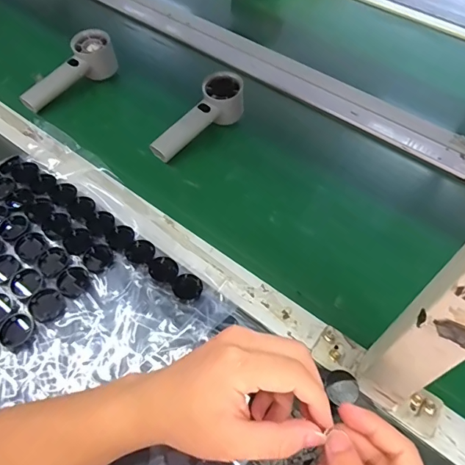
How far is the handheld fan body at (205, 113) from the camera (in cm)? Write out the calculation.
Edge pixels: (239, 75), (165, 163)
Physical size ≈ 16.5 cm
Apparent size = √((239 - 165)² + (163 - 75)²) = 115 px
Focal length ≈ 410 px
Distance = focal length · physical size / apparent size = 410 · 16.5 / 115 = 58.8 cm
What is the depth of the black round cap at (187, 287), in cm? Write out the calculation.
Edge pixels: (171, 286), (203, 286)
Physical size ≈ 3.2 cm
Apparent size = 203 - 171 = 32 px
Distance = focal length · physical size / apparent size = 410 · 3.2 / 32 = 41.0 cm
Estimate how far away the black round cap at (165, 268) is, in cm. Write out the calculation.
Edge pixels: (148, 270), (178, 270)
Physical size ≈ 3.2 cm
Apparent size = 178 - 148 = 30 px
Distance = focal length · physical size / apparent size = 410 · 3.2 / 30 = 43.7 cm
